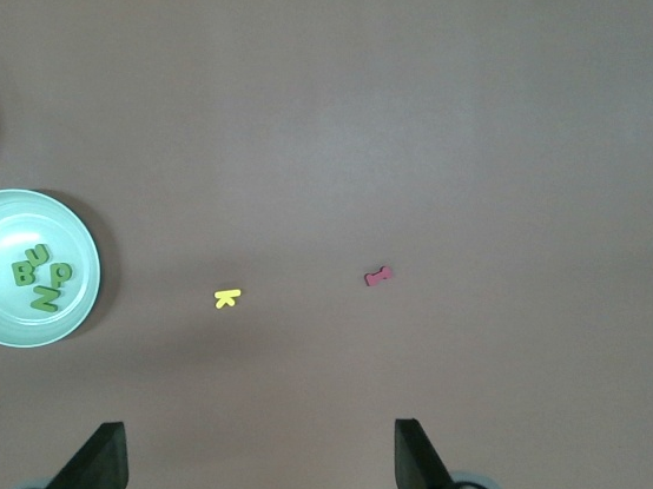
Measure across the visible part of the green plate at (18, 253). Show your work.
Real size ~ 19.8 cm
Edges: (18, 190), (18, 347)
Size in the image = 347 - 190 = 157 px
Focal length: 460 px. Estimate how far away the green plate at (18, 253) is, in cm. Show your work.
Depth = focal length * real size / size in the image = 460 * 19.8 / 157 = 58.0 cm
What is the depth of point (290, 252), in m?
0.594
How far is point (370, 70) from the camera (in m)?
0.566
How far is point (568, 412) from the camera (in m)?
0.635
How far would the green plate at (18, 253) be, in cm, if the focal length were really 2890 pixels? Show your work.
Depth = focal length * real size / size in the image = 2890 * 19.8 / 157 = 364.5 cm
